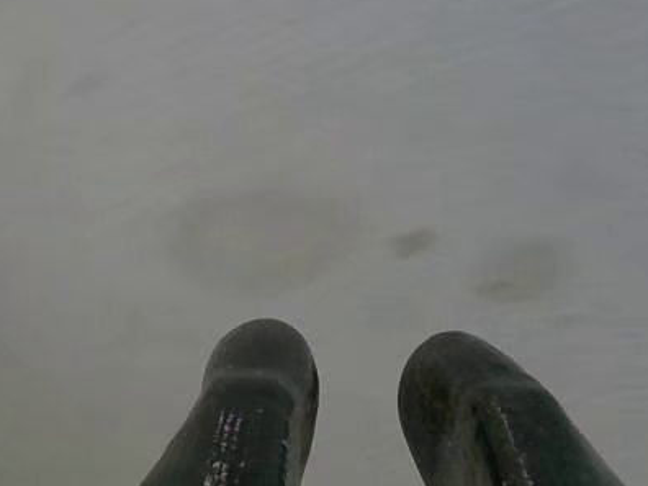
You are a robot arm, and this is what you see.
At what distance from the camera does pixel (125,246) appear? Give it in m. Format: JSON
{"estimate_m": 0.276}
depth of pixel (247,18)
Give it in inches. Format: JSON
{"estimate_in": 9.6}
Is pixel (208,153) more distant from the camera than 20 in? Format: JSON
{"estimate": false}
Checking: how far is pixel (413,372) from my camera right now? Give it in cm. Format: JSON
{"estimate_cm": 9.7}
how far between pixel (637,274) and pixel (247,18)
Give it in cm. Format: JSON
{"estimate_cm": 15.8}
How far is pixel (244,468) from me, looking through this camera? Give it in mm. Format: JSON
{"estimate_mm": 62}
